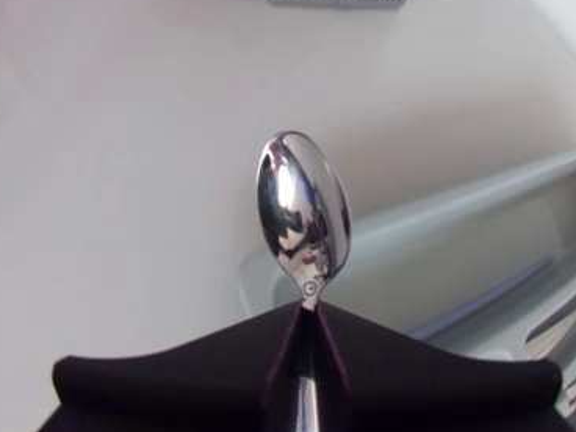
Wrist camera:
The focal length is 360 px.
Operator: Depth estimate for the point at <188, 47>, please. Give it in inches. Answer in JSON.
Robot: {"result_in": 9.7}
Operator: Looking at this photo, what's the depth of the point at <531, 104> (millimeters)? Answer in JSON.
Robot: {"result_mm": 305}
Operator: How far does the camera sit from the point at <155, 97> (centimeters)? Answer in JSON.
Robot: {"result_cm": 22.5}
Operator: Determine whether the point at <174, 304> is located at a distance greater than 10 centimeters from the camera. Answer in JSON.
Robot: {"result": true}
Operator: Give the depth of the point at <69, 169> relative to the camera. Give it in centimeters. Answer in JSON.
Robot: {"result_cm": 19.7}
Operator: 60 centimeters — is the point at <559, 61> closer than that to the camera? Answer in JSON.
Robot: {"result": true}
